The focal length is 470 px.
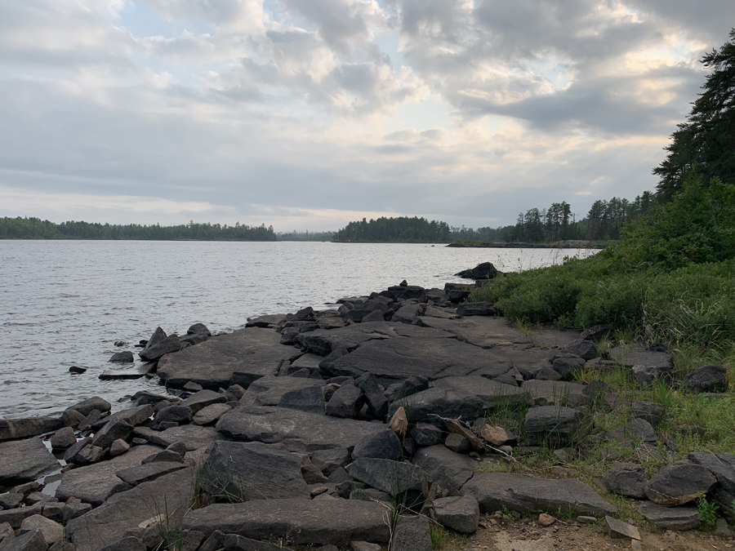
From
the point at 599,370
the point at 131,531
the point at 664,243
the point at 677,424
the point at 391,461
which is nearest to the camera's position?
the point at 131,531

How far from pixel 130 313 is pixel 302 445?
55.0ft

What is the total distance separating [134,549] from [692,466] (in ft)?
13.2

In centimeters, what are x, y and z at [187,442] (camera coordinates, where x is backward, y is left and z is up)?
(-605, 230, -212)

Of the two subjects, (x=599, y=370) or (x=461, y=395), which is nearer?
(x=461, y=395)

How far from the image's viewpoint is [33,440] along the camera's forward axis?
21.4ft

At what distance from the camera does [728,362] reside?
6.69 m

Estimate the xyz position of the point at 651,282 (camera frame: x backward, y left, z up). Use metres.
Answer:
(-10.59, -6.34, -0.15)

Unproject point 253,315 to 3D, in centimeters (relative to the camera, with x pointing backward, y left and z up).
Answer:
(-1942, 467, -164)

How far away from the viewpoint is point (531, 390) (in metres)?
6.02

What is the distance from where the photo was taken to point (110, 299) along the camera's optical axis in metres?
23.2

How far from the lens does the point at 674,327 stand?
26.4 feet

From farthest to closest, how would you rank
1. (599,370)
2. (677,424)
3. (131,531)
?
(599,370) → (677,424) → (131,531)

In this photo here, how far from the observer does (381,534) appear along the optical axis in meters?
3.34

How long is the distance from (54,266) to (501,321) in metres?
49.1

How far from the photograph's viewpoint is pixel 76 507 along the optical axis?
4.37 metres

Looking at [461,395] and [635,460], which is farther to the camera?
[461,395]

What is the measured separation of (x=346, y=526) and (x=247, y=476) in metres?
1.15

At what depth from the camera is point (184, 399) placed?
7.99 metres

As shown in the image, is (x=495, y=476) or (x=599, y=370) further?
(x=599, y=370)

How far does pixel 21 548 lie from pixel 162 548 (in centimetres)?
107

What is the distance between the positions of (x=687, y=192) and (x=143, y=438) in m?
14.6

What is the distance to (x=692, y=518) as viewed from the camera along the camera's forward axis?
3.34 metres
